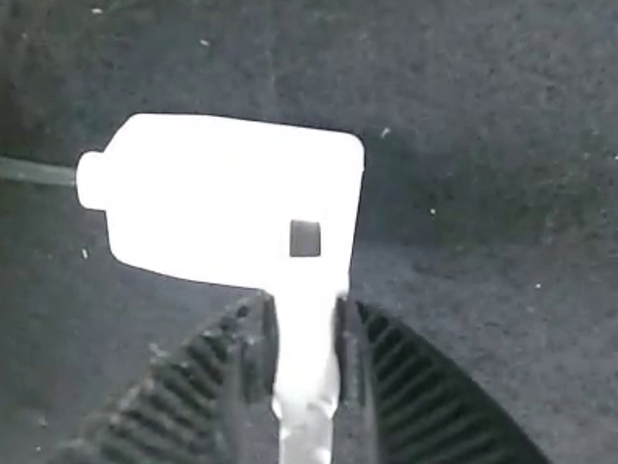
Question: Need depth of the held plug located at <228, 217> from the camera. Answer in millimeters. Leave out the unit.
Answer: 134

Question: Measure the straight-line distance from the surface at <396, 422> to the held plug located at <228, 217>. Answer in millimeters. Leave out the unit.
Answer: 53

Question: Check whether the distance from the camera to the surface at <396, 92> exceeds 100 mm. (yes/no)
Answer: Yes.

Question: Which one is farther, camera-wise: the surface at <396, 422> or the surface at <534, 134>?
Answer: surface at <534, 134>

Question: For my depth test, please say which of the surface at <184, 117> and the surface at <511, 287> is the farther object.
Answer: surface at <511, 287>

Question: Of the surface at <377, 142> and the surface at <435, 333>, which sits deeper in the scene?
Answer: surface at <435, 333>

